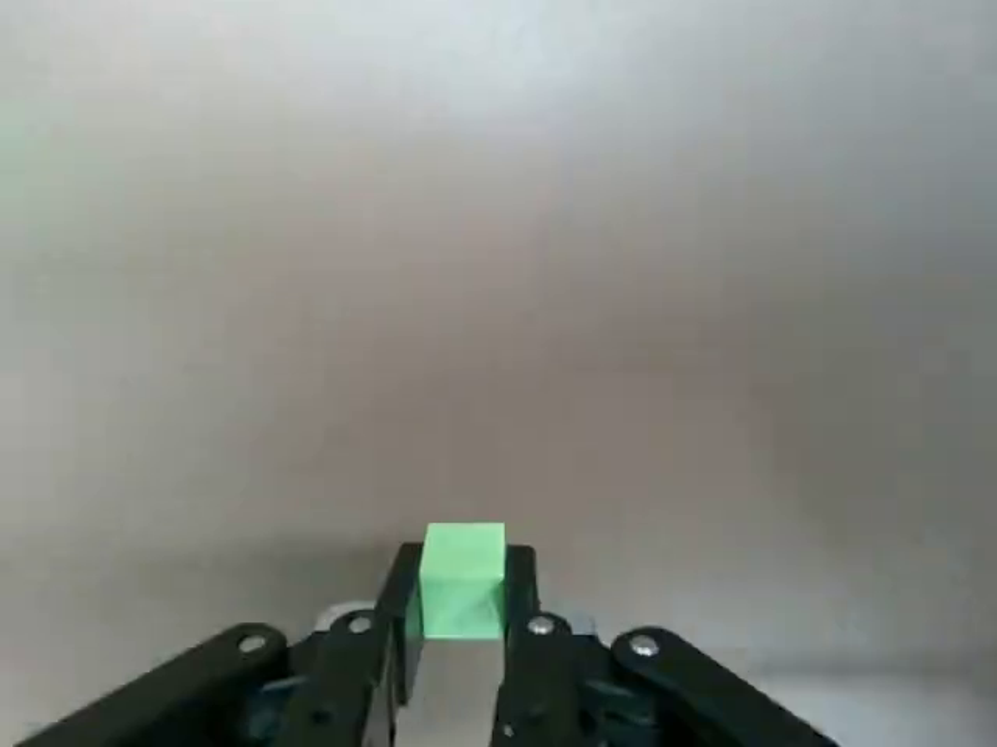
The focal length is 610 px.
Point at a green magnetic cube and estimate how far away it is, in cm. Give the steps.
Position in the image: (461, 571)
Edges: (462, 525), (462, 638)
Size in the image = 638 - 525 = 113 px
Real size ≈ 2.6 cm
Distance from the camera = focal length · real size / size in the image = 610 · 2.6 / 113 = 14.0 cm
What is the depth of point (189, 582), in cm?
28.6
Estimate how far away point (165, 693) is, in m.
0.09
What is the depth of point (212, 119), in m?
0.24
